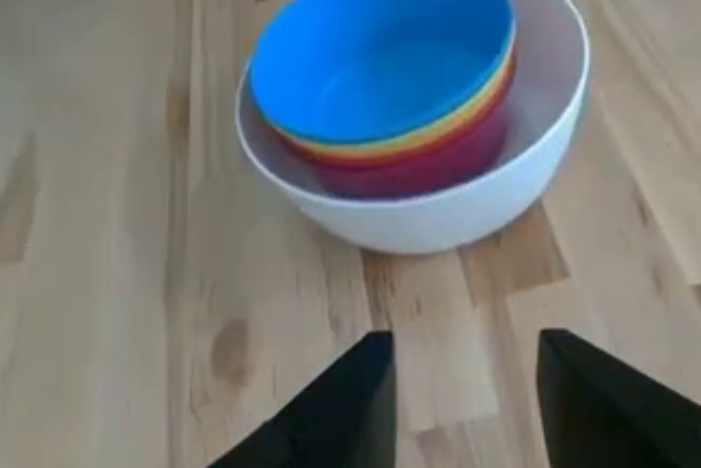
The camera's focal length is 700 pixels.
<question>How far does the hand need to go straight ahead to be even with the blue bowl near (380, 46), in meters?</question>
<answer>0.279 meters</answer>
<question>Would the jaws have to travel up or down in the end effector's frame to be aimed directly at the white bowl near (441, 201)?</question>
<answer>Down</answer>
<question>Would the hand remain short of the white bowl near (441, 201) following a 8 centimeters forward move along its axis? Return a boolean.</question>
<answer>True</answer>
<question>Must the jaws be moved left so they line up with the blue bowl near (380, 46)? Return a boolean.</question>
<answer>True</answer>
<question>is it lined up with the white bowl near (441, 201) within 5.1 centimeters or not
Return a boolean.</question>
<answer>True</answer>
